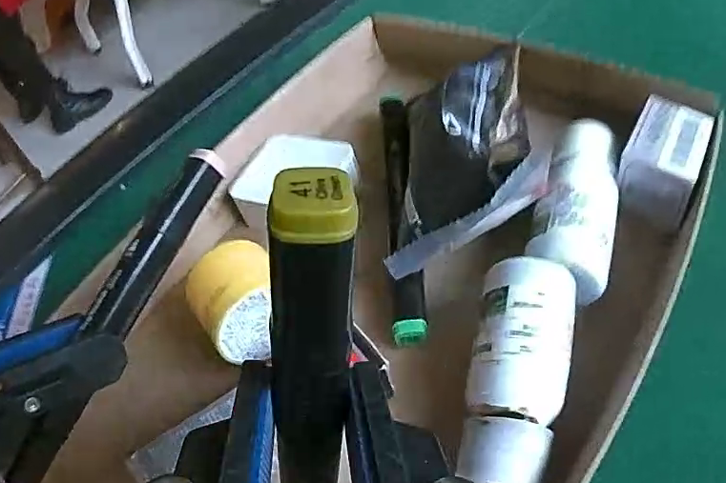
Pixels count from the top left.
Q: Turn the picture upside down. Is the black pouch now to the right or left of the yellow-green cap near (314, 209)?
A: left
Q: Does moving the yellow roll rightward, as the camera sees it, eat into the gap between it and the black pouch?
A: yes
Q: Suppose the lens is sharp at the distance of the black pouch. Is the yellow-green cap near (314, 209) blurry from being behind the focus or in front of the focus?
A: in front of the focus
Q: Does the yellow roll fail to be nearer the lens than the yellow-green cap near (314, 209)?
A: yes
Q: Which half of the photo could you skip when looking for the yellow roll, right or left?
A: right
